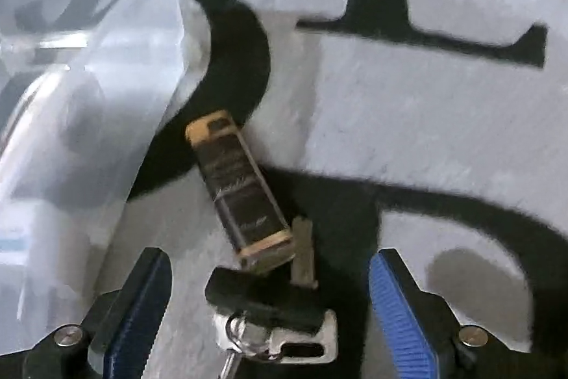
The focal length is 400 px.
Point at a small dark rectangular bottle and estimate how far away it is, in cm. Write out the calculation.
Location: (258, 232)
Edge pixels: (214, 203), (265, 181)
Size in pixels = sqrt((265 - 214)**2 + (203 - 181)**2) = 56 px
Real size ~ 2.3 cm
Distance = focal length * real size / size in pixels = 400 * 2.3 / 56 = 16.4 cm
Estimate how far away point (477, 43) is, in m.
0.222
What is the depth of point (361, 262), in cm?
15.1
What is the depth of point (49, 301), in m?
0.127
